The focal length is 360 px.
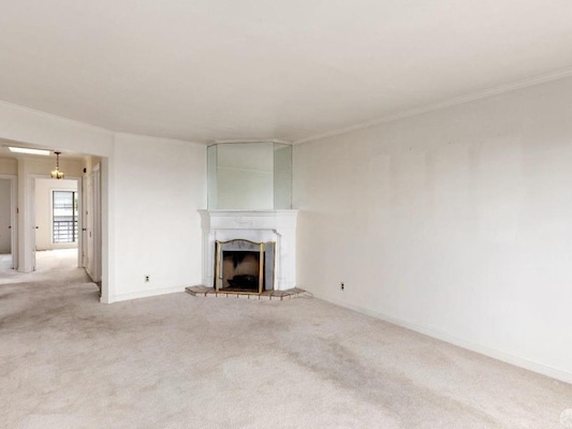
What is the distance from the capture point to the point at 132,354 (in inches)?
122

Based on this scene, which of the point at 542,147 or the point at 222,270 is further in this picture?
the point at 222,270

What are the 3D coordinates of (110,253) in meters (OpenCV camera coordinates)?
(-2.35, 0.52, 4.80)

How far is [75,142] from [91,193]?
2403 mm

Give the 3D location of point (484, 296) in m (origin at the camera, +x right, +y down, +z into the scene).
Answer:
(1.76, 0.73, 3.11)

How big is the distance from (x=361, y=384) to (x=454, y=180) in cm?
203

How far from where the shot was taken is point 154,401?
7.70 ft

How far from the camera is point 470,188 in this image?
3.20m

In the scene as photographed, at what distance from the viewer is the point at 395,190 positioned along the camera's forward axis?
12.8ft

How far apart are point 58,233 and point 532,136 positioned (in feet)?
39.7

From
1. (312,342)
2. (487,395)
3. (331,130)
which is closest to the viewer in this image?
(487,395)

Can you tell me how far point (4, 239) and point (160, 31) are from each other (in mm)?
10977

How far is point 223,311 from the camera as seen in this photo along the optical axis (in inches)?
173

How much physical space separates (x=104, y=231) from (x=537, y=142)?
4961 millimetres

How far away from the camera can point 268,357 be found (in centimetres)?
304

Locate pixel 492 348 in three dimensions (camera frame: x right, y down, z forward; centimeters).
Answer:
(179, 116, 305)

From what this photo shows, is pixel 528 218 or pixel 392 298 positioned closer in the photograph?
pixel 528 218

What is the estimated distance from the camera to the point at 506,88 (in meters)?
2.91

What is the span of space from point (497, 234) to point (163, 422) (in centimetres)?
289

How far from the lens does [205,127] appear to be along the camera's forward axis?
447cm

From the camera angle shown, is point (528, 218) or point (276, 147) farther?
point (276, 147)

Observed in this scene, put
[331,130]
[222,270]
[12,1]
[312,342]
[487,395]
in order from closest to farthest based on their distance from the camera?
[12,1]
[487,395]
[312,342]
[331,130]
[222,270]

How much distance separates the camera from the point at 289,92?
3154 mm
